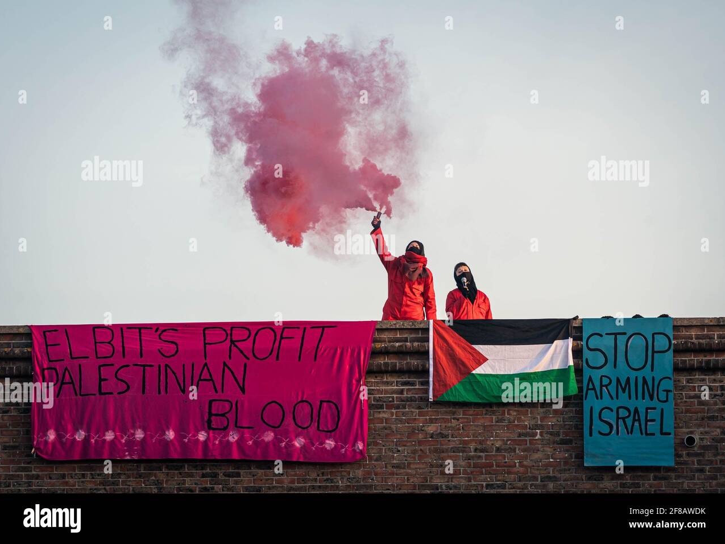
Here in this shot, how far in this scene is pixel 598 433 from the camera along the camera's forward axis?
437 inches

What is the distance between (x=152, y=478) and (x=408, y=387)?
133 inches

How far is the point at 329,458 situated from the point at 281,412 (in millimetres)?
821

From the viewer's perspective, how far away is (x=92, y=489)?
1129 centimetres

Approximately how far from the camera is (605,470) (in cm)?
1109

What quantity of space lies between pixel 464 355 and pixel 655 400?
2.38 metres

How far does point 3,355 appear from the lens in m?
11.5

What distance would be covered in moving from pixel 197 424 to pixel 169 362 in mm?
854

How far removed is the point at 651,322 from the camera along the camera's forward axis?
1117 centimetres

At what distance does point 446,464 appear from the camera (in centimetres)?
1115

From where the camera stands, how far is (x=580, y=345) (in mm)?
11244

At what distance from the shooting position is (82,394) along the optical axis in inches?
452

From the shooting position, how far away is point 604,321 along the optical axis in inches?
444

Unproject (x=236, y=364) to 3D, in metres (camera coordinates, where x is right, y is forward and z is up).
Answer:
(-1.58, 11.41, -1.16)

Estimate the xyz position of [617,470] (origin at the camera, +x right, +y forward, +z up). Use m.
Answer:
(3.10, 11.08, -2.42)

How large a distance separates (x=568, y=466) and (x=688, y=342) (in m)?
2.11

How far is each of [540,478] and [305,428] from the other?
2.94 metres

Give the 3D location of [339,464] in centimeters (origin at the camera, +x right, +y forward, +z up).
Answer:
(-29, 1120, -236)
